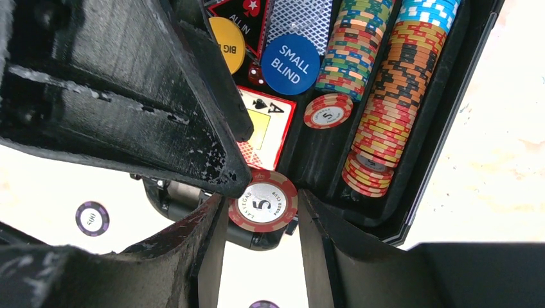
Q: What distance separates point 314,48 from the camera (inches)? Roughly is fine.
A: 9in
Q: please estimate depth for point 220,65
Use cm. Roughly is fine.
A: 15cm
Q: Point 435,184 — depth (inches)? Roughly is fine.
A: 10in
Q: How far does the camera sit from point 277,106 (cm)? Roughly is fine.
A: 24cm
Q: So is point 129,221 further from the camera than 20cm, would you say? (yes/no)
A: yes
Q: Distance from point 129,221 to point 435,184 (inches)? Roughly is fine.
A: 12in
